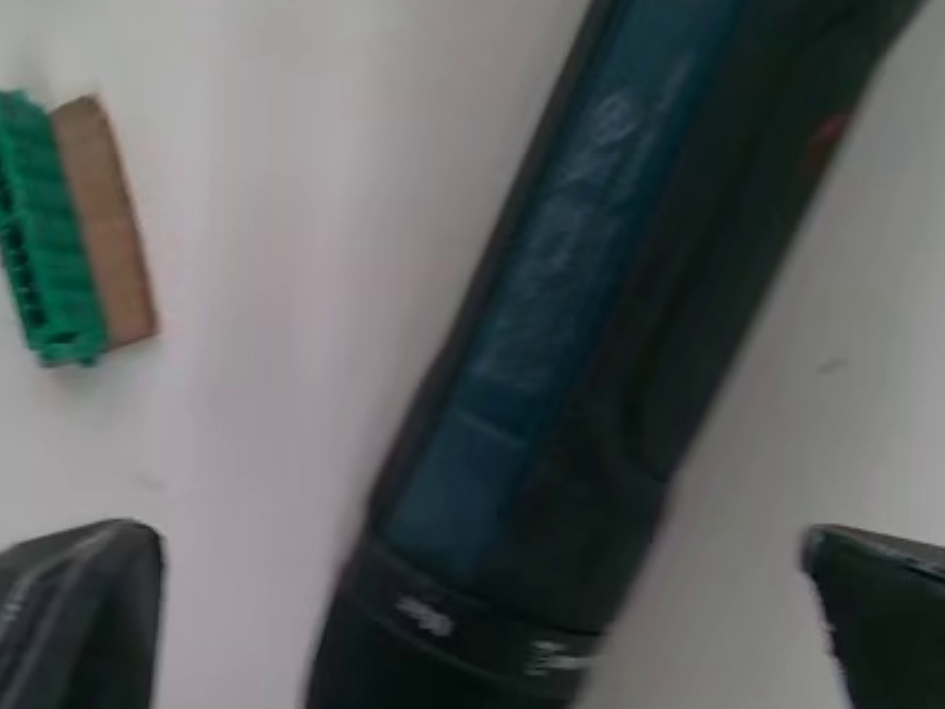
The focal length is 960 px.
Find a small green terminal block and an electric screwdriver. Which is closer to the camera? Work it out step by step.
Small green terminal block: at (25, 188), depth ≈ 15.9 cm
Electric screwdriver: at (734, 40), depth ≈ 10.7 cm
Depths: 10.7 < 15.9
Answer: electric screwdriver
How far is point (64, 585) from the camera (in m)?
0.074
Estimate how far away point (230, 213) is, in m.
0.165
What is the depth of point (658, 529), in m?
0.128
